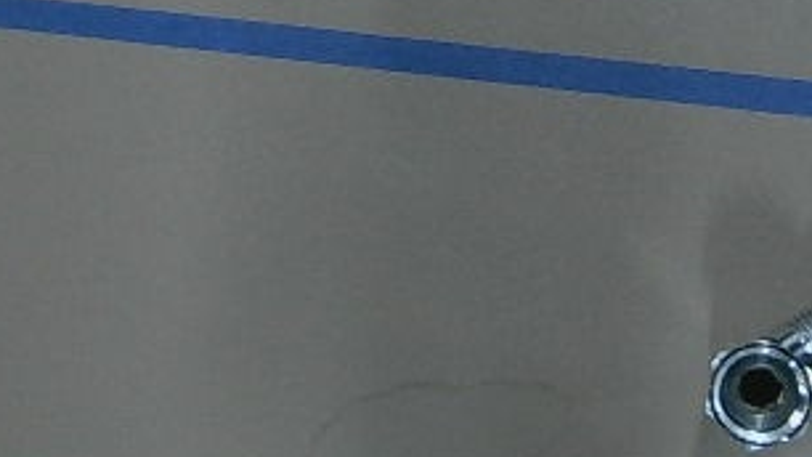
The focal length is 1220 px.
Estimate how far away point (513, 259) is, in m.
0.349
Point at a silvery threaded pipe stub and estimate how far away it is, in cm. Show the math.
Location: (762, 386)
Edge pixels: (763, 337), (805, 423)
Apparent size = √((805 - 763)² + (423 - 337)²) = 96 px
Real size ≈ 2.2 cm
Distance = focal length · real size / apparent size = 1220 · 2.2 / 96 = 28.0 cm
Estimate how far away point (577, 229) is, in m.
0.348
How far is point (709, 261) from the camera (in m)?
0.344
